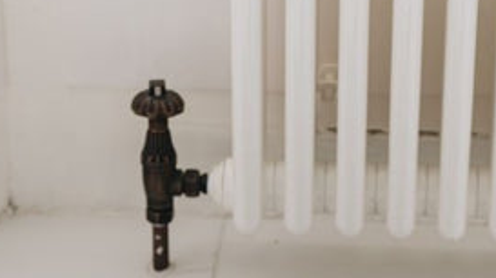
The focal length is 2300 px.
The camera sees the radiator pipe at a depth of 209 centimeters.
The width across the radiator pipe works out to 6 centimeters.
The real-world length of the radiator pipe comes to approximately 17 centimeters.
